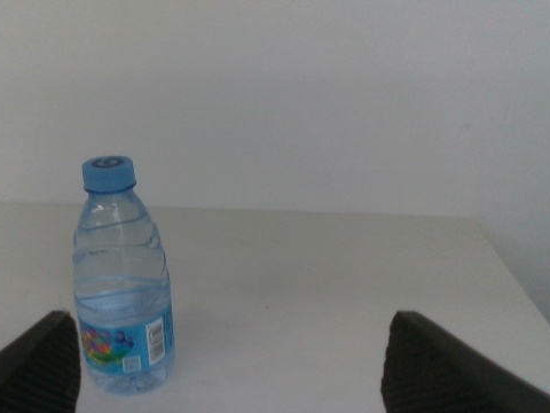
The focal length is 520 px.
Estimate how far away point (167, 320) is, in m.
0.354
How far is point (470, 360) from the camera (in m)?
0.091
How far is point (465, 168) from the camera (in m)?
0.599
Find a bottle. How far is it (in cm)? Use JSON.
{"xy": [120, 270], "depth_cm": 32.3}
